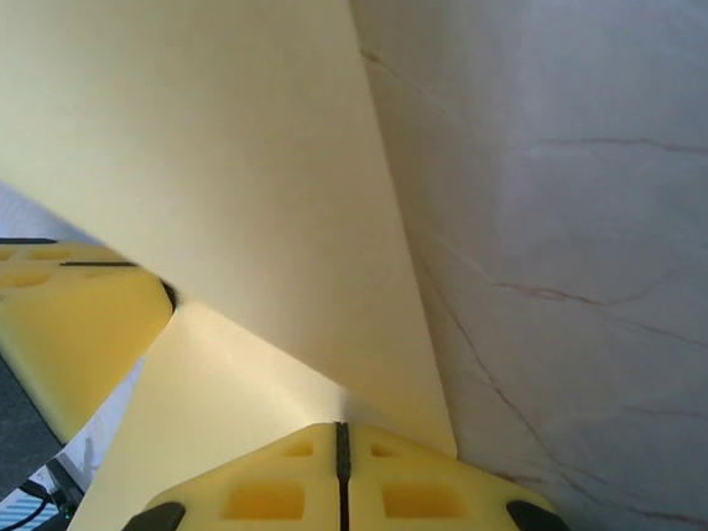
(1) Which of the paper at (x=194, y=129) and pixel (x=78, y=271) is at the greater distance from the camera?
Solution: Pixel (x=78, y=271) is further away.
(2) Determine whether pixel (x=251, y=139) is located at a distance greater than 4 centimeters from the camera.
Solution: Yes
(3) What is the depth value of pixel (x=295, y=308)? Give it in cm.
Solution: Approximately 7.7 centimeters.
